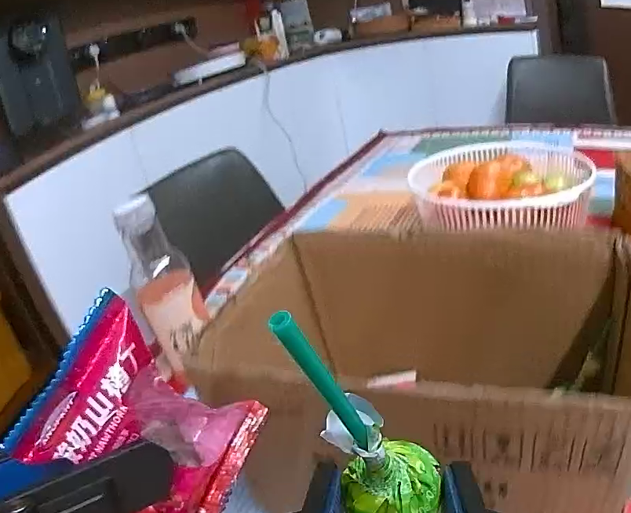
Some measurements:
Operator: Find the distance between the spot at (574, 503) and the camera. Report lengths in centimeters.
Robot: 17.9 centimeters.
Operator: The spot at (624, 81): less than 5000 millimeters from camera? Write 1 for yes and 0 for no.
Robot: 1
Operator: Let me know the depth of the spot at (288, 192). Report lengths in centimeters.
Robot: 179.9 centimeters.
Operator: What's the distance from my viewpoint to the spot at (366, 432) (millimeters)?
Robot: 99 millimeters.
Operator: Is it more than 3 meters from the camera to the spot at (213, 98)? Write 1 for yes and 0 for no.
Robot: 0
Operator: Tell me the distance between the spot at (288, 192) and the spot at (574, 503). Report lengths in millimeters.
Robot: 1673 millimeters.
